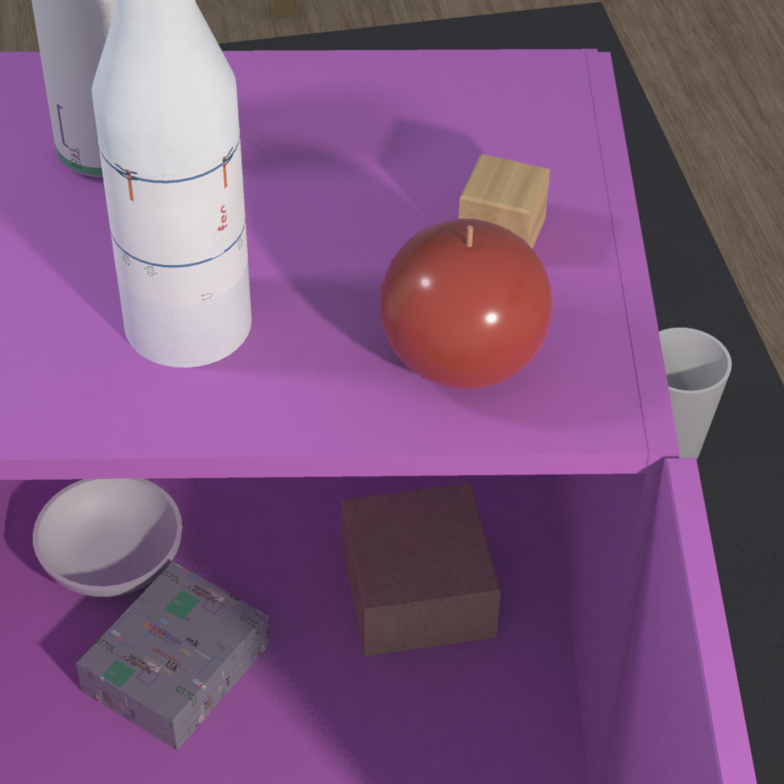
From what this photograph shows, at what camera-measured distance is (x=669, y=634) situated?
0.791 metres

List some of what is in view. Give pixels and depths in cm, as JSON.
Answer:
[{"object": "cube", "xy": [507, 196], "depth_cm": 86.1}]

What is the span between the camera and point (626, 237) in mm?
894

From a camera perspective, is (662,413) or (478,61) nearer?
(662,413)

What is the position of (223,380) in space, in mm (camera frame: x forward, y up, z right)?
(825, 5, -77)

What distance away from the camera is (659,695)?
81.7cm

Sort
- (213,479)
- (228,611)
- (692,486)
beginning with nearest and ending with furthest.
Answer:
(692,486) → (228,611) → (213,479)

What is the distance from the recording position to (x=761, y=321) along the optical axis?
2.862 m

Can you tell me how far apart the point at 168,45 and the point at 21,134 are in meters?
0.254

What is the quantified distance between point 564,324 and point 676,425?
0.691 m

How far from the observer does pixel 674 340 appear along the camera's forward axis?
154.3cm

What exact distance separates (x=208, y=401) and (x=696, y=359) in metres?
0.813

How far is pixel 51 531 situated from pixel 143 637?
11.4 cm

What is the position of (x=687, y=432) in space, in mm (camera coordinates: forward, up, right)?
(1530, -34, 251)

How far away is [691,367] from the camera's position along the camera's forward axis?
1559mm

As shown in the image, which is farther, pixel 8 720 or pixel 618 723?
pixel 8 720

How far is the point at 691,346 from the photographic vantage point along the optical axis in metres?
1.545

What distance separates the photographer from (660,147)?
1.875 metres
